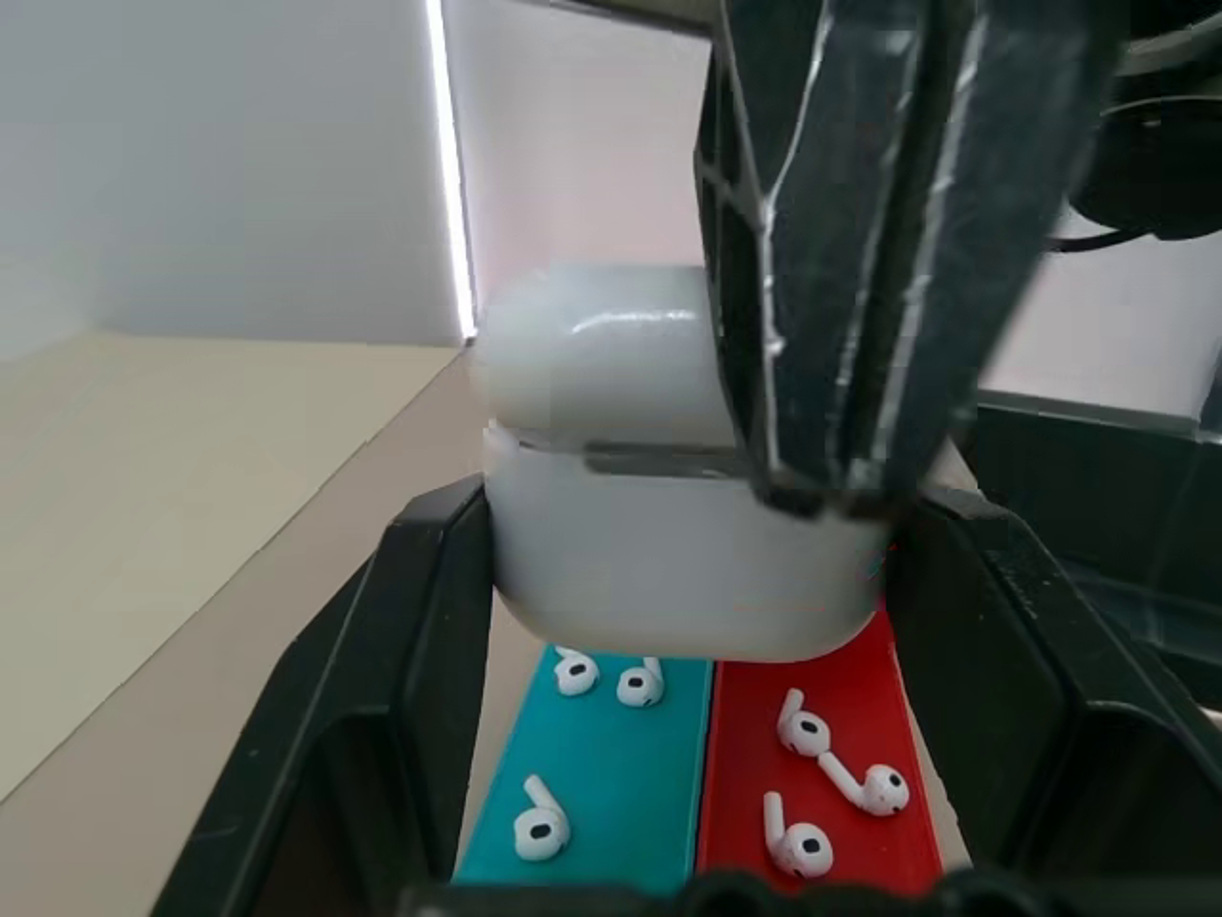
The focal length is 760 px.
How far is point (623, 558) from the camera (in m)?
0.091
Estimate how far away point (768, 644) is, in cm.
9.1
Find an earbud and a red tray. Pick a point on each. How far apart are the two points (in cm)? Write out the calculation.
Earbud: pixel (799, 849), depth: about 21.9 cm
Red tray: pixel (753, 692), depth: about 28.0 cm
Gap across the image: about 2.8 cm
Depth gap = 28.0 - 21.9 = 6.1 cm
Distance = sqrt(gap across the image^2 + depth gap^2) = sqrt(2.8^2 + 6.1^2) = 6.7 cm
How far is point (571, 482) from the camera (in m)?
0.088
